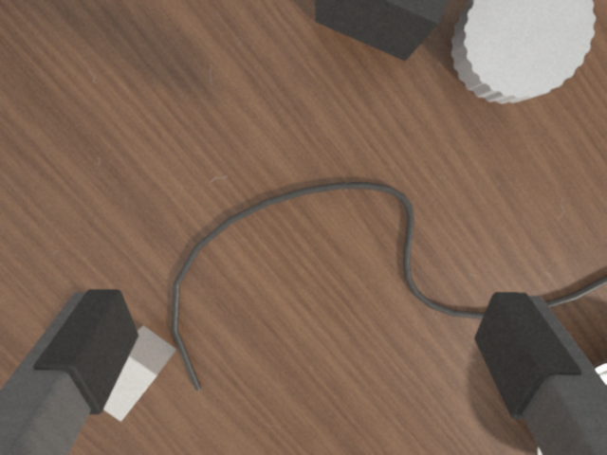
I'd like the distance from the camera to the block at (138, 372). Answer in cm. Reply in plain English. Roughly 18.3 centimeters from the viewpoint.
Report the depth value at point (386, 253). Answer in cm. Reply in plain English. That's 19.5 centimeters.
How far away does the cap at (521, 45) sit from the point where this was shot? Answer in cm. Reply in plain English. Approximately 16.0 centimeters.
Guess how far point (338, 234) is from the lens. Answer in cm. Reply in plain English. About 19.4 centimeters from the camera.
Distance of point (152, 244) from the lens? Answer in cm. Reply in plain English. Looks like 19.9 centimeters.
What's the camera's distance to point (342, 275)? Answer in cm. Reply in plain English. The depth is 19.8 centimeters.
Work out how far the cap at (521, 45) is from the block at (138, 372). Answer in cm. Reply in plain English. Estimated: 24.2 centimeters.
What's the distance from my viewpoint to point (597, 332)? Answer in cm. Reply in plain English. Point (597, 332) sits about 19.9 centimeters away.
